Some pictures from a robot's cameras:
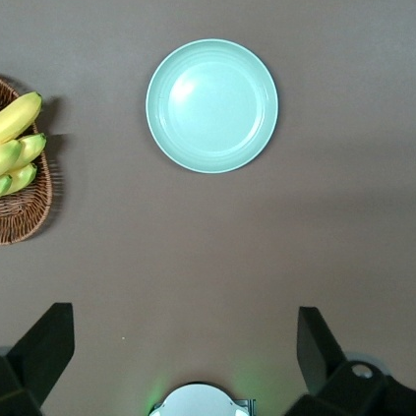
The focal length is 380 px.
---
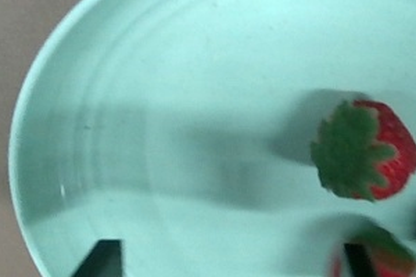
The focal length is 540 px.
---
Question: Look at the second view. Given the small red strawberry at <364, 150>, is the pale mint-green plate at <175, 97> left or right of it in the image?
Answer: left

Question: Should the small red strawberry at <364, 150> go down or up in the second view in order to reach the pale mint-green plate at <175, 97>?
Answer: up

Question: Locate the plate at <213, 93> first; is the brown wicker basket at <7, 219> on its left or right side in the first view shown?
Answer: left

